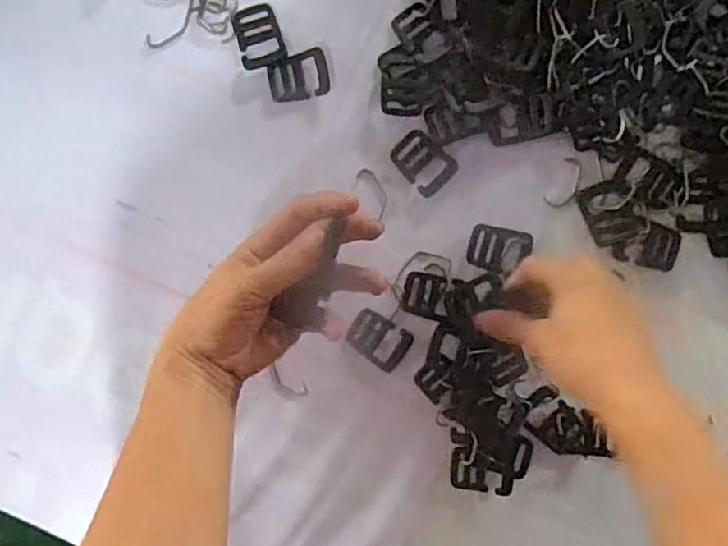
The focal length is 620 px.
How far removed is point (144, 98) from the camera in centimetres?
44.5

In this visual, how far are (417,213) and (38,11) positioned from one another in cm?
30.7

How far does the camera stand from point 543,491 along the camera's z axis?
0.441 m

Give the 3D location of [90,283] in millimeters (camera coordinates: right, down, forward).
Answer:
(-198, 8, 449)

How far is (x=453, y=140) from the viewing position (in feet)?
1.430

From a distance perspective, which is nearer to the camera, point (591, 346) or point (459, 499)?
point (591, 346)

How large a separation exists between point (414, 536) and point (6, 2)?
0.484 metres

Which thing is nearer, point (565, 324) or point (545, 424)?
point (565, 324)

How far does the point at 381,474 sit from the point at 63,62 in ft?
1.228

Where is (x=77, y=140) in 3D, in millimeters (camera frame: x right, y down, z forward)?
(-204, -94, 442)

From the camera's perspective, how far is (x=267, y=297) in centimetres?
34.1

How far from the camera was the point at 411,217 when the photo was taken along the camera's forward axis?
1.442ft

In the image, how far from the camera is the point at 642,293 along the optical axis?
432mm

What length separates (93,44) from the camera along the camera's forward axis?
17.46 inches

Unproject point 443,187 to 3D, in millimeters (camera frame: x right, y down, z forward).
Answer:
(56, -60, 437)

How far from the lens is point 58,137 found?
44.2 centimetres

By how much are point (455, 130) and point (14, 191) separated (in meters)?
0.316

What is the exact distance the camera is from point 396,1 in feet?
1.412

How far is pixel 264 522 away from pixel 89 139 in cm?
30.4

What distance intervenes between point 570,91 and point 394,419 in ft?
0.846

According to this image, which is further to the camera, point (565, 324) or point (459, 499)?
point (459, 499)
